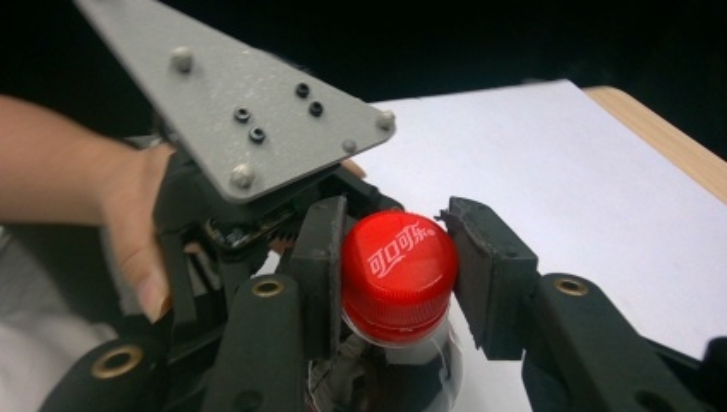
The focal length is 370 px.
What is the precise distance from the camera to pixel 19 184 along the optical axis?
25.8 cm

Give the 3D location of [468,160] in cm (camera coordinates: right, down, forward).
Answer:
(12.5, -5.3, 43.8)

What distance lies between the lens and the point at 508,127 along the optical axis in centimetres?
48.4

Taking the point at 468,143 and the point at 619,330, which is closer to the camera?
the point at 619,330

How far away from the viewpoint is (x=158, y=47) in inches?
3.76

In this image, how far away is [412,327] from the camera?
0.09m

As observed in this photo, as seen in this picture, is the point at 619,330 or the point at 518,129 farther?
the point at 518,129

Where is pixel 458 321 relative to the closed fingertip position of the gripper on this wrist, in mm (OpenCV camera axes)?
(68, 86, 185)

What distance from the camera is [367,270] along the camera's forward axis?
0.292 ft

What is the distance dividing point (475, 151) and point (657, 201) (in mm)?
195

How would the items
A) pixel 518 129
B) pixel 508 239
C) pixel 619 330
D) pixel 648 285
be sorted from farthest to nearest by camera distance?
pixel 518 129
pixel 648 285
pixel 508 239
pixel 619 330

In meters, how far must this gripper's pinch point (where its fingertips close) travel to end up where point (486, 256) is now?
0.04

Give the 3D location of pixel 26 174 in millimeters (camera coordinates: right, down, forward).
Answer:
(-231, -22, 255)

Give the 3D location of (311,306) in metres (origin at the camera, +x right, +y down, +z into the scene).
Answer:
(-0.010, 0.020, 0.075)

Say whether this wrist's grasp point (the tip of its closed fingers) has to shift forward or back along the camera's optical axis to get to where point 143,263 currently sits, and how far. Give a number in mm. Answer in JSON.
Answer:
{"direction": "forward", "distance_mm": 38}

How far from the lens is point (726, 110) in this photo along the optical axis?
121.2 centimetres

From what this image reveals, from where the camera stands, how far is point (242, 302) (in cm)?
6.4

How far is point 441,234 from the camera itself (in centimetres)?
9.8

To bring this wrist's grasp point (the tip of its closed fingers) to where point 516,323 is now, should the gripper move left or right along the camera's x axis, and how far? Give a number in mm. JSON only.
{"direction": "right", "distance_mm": 23}

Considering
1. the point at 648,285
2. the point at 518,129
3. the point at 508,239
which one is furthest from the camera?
the point at 518,129

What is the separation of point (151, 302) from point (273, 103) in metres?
0.10

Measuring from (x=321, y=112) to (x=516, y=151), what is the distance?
400 mm

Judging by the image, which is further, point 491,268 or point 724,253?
point 724,253

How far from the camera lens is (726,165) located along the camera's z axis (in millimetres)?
451

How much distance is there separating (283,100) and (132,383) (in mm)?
73

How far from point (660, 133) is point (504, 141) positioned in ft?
0.74
